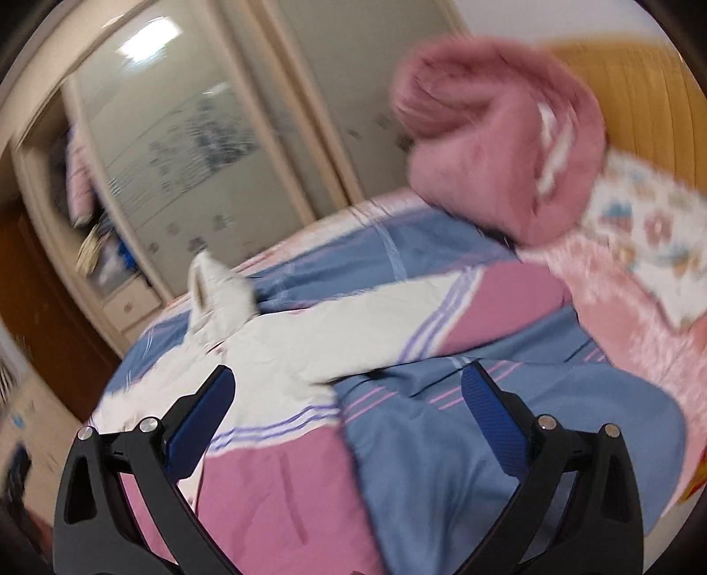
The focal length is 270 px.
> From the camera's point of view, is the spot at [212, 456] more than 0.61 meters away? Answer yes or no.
No
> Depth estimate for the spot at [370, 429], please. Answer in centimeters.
30.9
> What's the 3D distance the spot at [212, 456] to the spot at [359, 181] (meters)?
1.053
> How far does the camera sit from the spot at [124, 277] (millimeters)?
1064
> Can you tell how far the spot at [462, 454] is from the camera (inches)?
8.9
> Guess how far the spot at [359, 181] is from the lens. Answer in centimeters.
106.7
